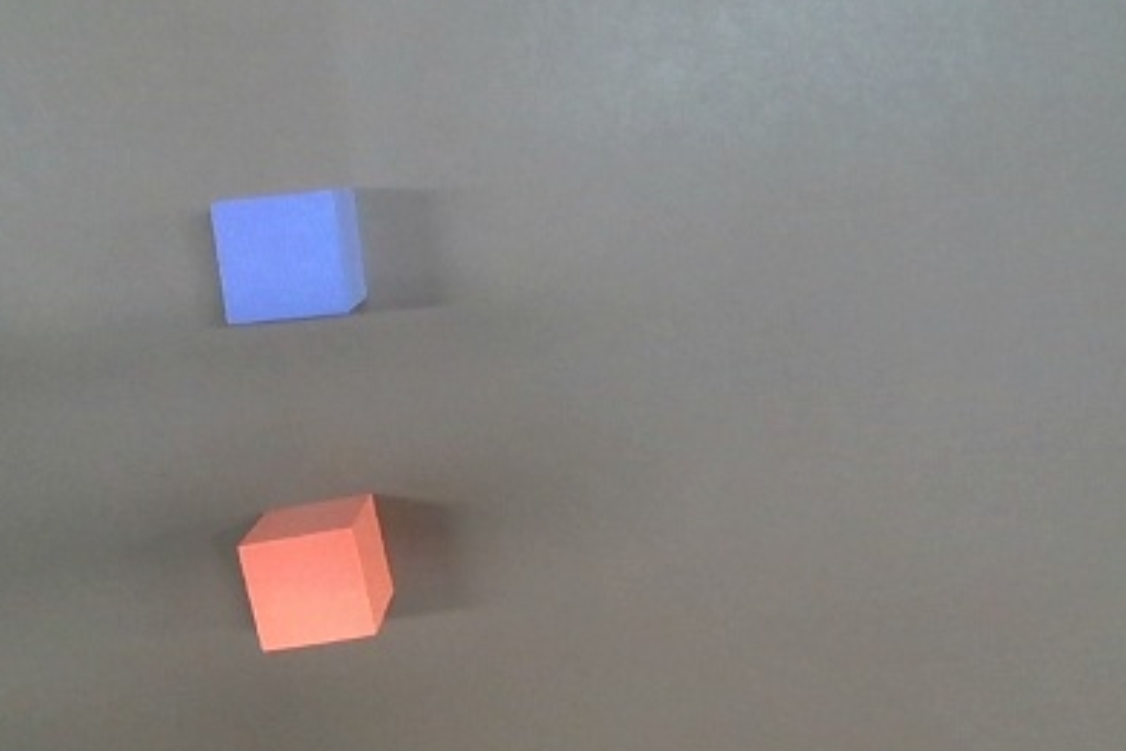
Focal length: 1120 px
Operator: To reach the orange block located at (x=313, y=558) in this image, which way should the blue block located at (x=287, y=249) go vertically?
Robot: down
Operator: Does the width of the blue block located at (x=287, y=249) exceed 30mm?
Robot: Yes.
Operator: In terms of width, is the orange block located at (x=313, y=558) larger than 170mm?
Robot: No.
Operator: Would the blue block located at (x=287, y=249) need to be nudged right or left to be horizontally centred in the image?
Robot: right
